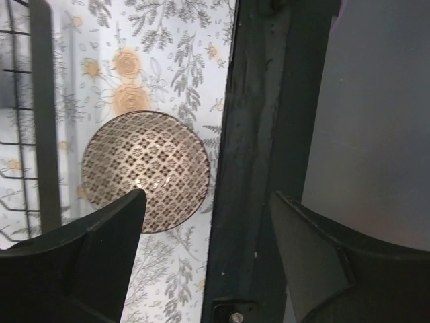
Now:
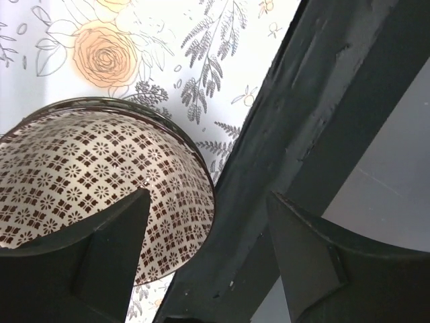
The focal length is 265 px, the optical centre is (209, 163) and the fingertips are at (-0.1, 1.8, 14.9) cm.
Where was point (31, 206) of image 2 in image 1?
[104, 188]
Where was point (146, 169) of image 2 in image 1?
[166, 160]
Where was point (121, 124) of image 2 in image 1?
[146, 132]
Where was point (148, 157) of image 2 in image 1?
[166, 152]
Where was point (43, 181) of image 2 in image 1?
[109, 175]
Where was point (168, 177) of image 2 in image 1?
[180, 161]
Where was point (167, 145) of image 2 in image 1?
[174, 137]
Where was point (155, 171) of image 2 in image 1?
[172, 160]
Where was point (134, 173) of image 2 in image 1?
[159, 165]
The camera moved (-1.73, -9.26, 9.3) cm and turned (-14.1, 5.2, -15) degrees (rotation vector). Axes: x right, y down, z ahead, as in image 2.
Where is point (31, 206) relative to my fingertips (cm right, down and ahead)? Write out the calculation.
Same point in image 1: (104, 188)
Lens distortion: small
With the camera's turn undone = (104, 188) rotated by (14.1, -5.2, 15) degrees = (78, 89)
Shift in y = 89 − 206 = -117 px
Pixels from centre = 89 − 163 = -74 px
Depth = (focal length × move down − pixels from centre × move ahead) ÷ shift = (265 × (-9.26) − (-74) × 9.3) ÷ (-117) = (-2453.9 − (-688.2)) ÷ (-117) = -1765.7 ÷ (-117) = 15.1 cm
Right of the camera ≈ -10.4 cm
Down from the camera ≈ 2.4 cm
Offset = (right, down, depth) − fingertips = (-10.4, 2.4, 15.1) − (-0.1, 1.8, 14.9) = (-10.3, 0.6, 0.2) cm
Would closing now pinch that exact spot? no
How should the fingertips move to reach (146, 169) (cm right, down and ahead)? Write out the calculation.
Same point in image 1: (166, 160)
Lens distortion: small
With the camera's turn undone = (166, 160) rotated by (14.1, -5.2, 15) degrees = (150, 78)
Shift in y = 78 − 169 = -91 px
Pixels from centre = 78 − 163 = -85 px
Depth = (focal length × move down − pixels from centre × move ahead) ÷ shift = (265 × (-9.26) − (-85) × 9.3) ÷ (-91) = (-2453.9 − (-790.5)) ÷ (-91) = -1663.4 ÷ (-91) = 18.3 cm
Right of the camera = (x − centre x) × depth ÷ focal length = (146 − 209) × 18.3 ÷ 265 = -4.4 cm
Down from the camera = (y − centre y) × depth ÷ focal length = (169 − 163) × 18.3 ÷ 265 = 0.4 cm
Offset = (right, down, depth) − fingertips = (-4.4, 0.4, 18.3) − (-0.1, 1.8, 14.9) = (-4.3, -1.4, 3.4) cm
Would closing now pinch that exact spot? no
